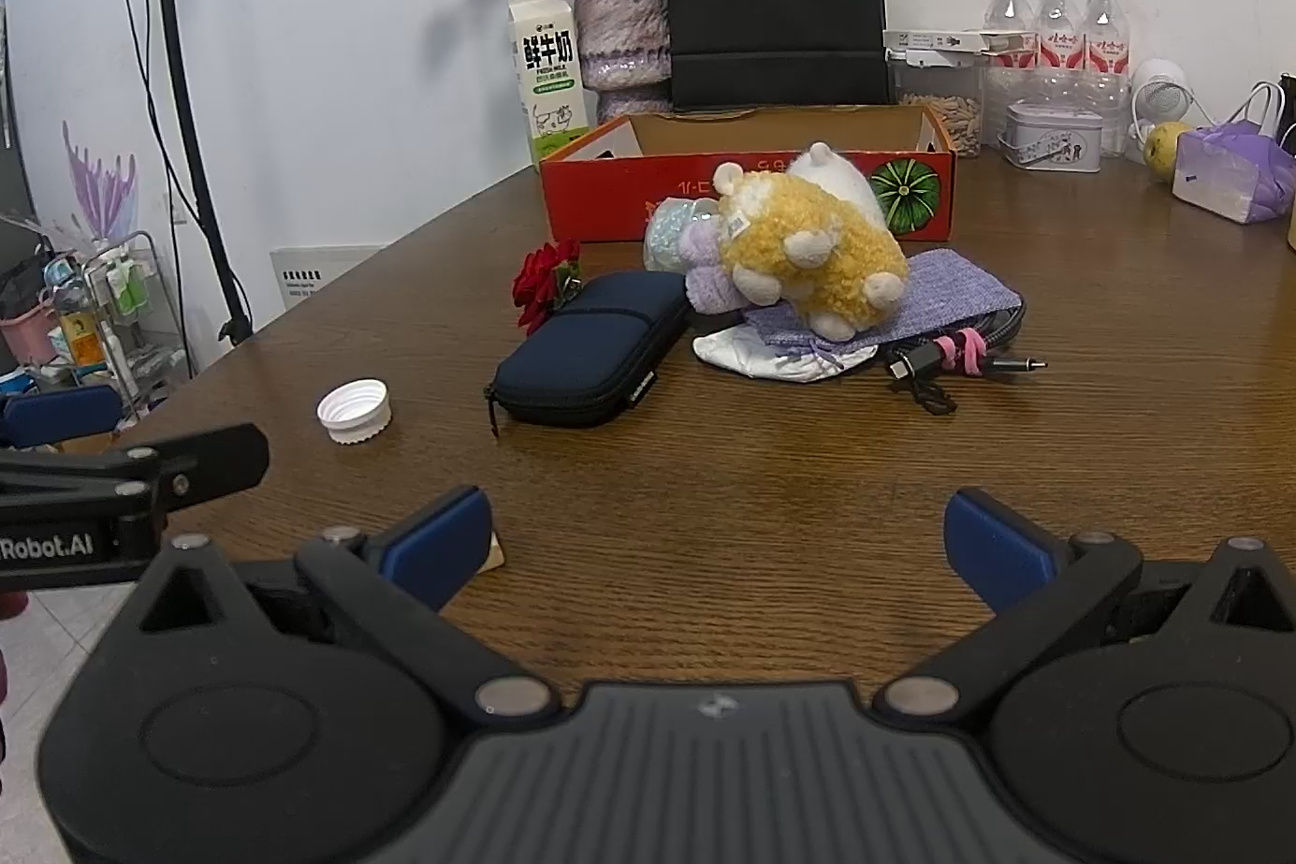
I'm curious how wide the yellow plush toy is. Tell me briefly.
Best guess: 53 millimetres.
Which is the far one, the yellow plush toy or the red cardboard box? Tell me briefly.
That's the red cardboard box.
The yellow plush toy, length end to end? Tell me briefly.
It's 93 millimetres long.
